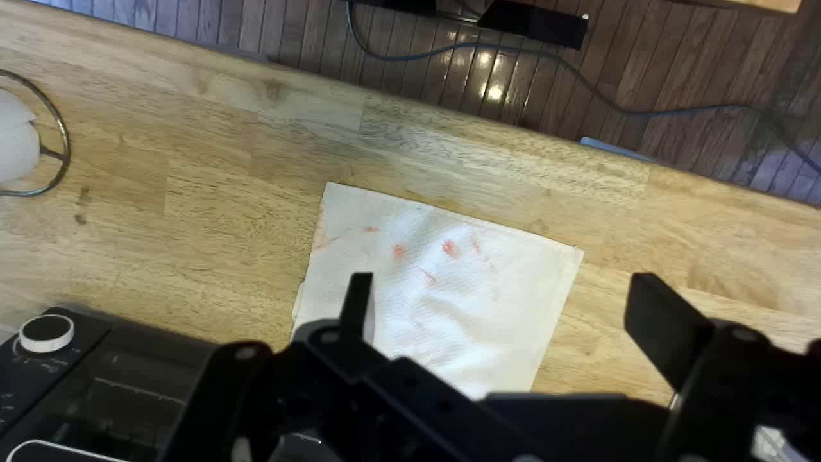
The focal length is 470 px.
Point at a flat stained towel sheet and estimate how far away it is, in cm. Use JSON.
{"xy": [449, 288], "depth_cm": 49.8}
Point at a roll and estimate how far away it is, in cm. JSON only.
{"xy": [16, 138], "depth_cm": 44.2}
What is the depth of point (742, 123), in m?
1.324
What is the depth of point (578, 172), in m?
0.466
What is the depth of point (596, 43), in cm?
127.3
